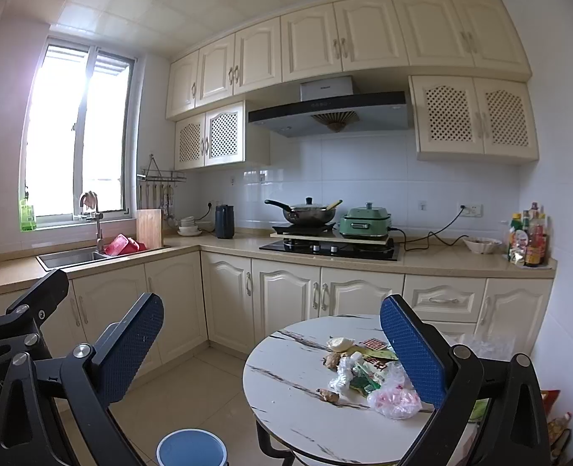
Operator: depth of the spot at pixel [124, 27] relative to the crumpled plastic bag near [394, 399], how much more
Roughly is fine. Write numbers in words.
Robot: seven hundred thirty-nine millimetres
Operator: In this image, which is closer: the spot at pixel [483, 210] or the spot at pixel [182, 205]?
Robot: the spot at pixel [483, 210]
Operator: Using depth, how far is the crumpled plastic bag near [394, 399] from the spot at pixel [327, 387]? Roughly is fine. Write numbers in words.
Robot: one hundred forty-one millimetres
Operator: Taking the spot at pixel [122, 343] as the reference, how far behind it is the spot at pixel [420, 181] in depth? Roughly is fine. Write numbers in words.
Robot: one thousand three hundred fifty-seven millimetres
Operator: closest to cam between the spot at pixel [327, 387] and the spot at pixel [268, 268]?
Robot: the spot at pixel [327, 387]
